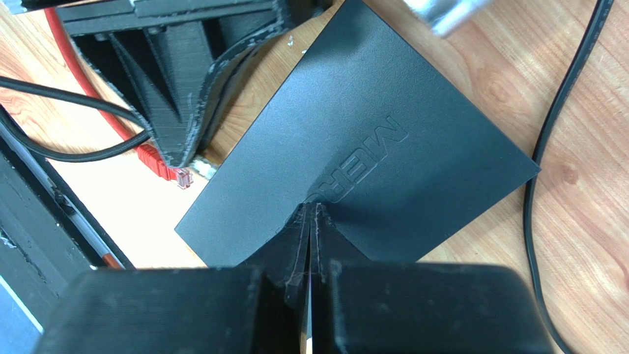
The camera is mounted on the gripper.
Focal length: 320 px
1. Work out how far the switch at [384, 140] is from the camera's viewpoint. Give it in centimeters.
Depth: 13.3cm.
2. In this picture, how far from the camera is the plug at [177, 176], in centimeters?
It's about 20.3cm away.
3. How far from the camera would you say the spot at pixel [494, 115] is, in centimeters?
I'd say 13.9cm.
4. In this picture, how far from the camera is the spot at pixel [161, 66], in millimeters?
Maybe 140mm.
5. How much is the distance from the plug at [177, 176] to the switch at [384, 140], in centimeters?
13.7cm
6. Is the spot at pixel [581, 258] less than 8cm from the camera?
no
